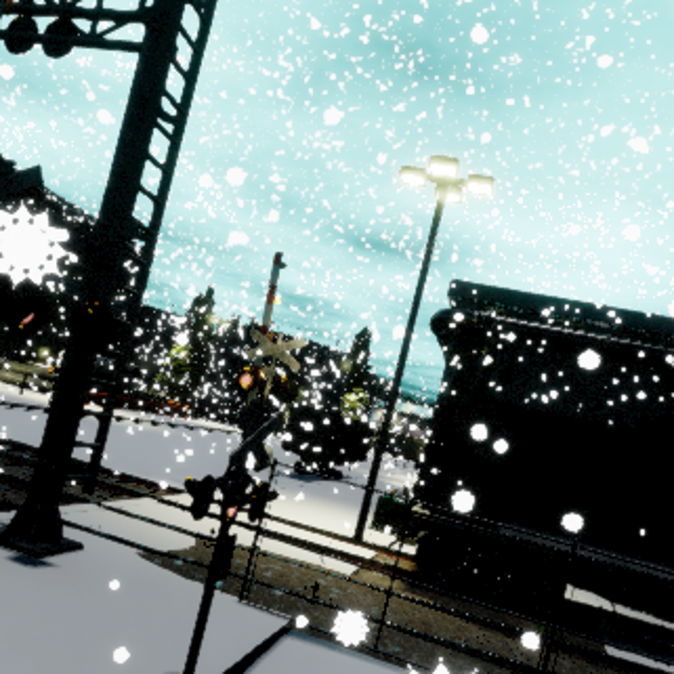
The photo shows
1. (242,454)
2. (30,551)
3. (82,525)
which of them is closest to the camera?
(242,454)

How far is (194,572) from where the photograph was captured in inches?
391

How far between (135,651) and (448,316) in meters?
26.1

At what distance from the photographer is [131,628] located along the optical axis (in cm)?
709

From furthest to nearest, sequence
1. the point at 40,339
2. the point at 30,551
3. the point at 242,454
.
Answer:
the point at 40,339, the point at 30,551, the point at 242,454

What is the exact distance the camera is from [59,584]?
26.1 ft

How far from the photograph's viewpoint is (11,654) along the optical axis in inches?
226

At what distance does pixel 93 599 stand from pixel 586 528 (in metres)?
9.61

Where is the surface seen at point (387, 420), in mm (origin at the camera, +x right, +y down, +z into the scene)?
(1262, 2312, 17564)

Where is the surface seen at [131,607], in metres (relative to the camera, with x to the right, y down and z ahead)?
(-2.53, 3.34, 7.76)

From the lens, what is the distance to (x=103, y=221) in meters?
9.85

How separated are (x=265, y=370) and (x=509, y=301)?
1490 cm

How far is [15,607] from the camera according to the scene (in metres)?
6.85

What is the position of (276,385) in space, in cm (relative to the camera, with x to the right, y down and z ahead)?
(-189, 157, 1998)

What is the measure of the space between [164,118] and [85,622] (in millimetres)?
7337

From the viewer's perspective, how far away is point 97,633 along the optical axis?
22.1ft

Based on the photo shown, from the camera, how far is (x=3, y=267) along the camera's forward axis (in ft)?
4.04

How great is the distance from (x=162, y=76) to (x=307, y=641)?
8.11m

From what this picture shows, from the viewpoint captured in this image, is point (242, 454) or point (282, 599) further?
point (282, 599)

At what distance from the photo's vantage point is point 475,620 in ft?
36.9

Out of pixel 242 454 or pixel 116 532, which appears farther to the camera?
pixel 116 532

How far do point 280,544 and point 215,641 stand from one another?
263 inches
